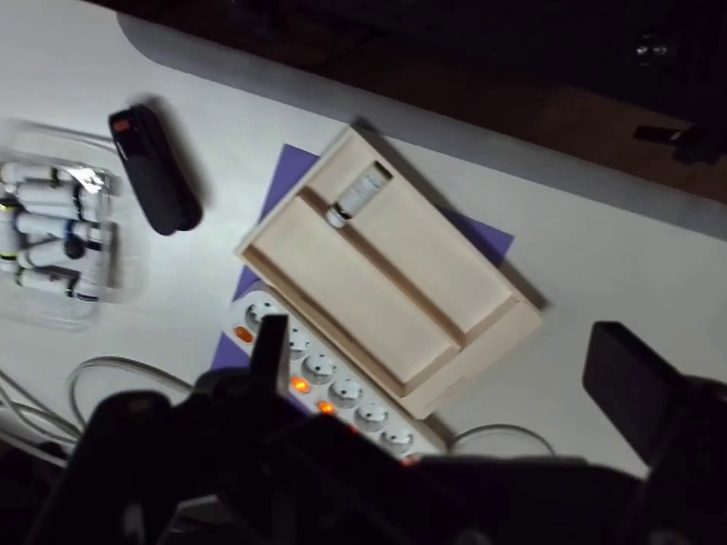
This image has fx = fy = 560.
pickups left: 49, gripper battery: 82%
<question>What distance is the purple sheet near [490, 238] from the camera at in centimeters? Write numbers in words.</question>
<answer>Sixty centimetres</answer>
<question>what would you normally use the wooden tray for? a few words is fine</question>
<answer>holding and sorting small items</answer>
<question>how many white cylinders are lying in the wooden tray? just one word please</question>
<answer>one</answer>
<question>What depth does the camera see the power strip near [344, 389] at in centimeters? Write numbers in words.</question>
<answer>Sixty-five centimetres</answer>
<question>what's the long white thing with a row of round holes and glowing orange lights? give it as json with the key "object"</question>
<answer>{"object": "power strip"}</answer>
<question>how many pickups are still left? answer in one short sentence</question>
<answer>there are 49 pickups left.</answer>
